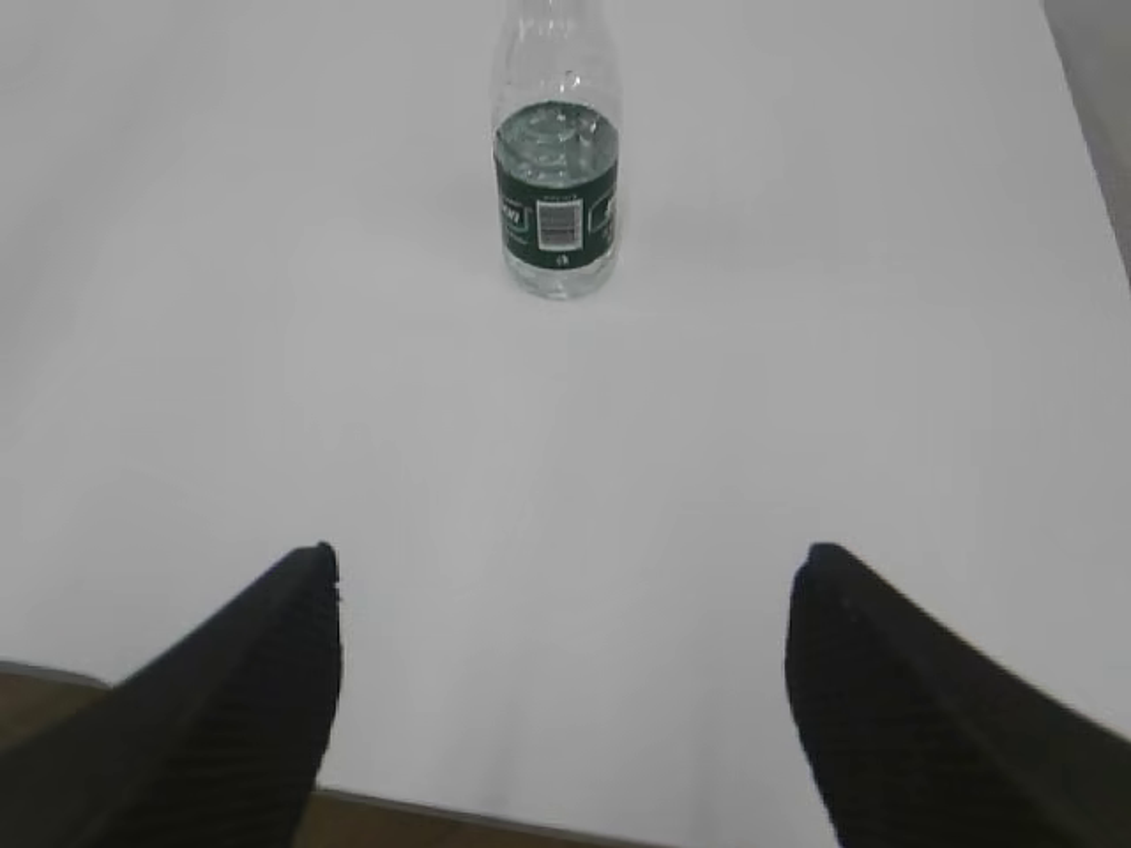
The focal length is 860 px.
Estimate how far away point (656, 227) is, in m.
0.48
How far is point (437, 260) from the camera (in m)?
0.47
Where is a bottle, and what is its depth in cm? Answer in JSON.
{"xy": [555, 92], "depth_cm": 36.1}
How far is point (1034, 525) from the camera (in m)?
0.38
